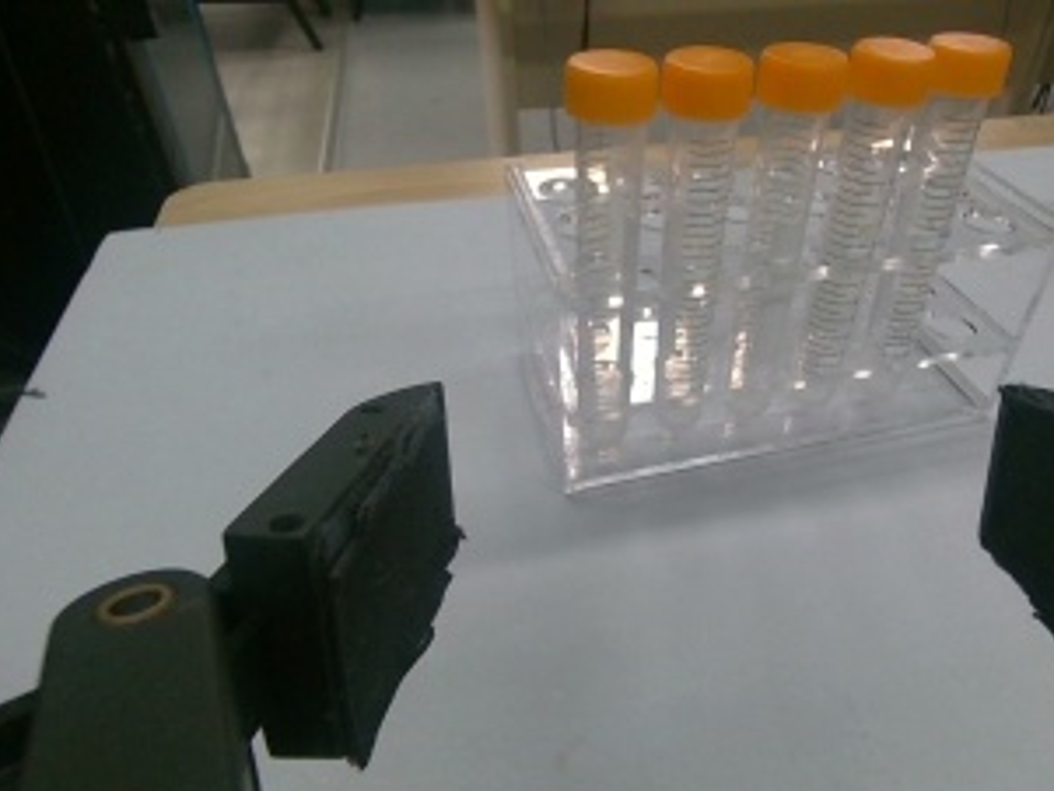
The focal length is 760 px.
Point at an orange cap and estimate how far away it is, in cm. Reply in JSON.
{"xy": [607, 75], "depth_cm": 16.2}
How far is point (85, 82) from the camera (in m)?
1.061
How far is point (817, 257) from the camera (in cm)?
21.3
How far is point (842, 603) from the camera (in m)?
0.205
